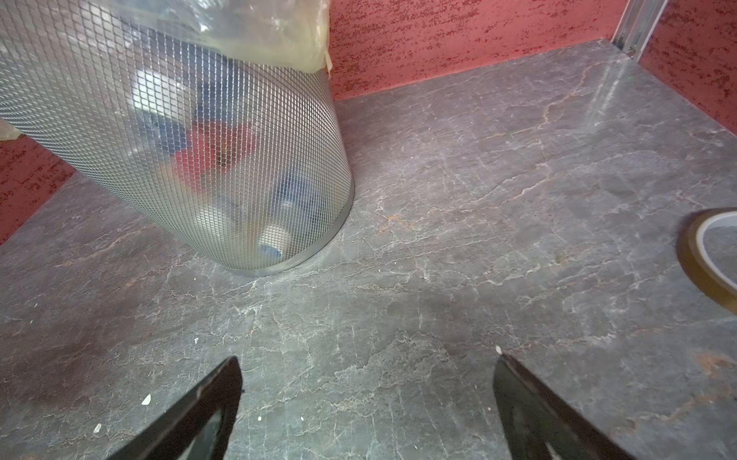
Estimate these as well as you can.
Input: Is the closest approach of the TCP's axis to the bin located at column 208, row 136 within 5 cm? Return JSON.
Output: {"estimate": false}
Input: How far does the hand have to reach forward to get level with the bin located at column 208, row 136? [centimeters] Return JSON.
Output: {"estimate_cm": 12.4}
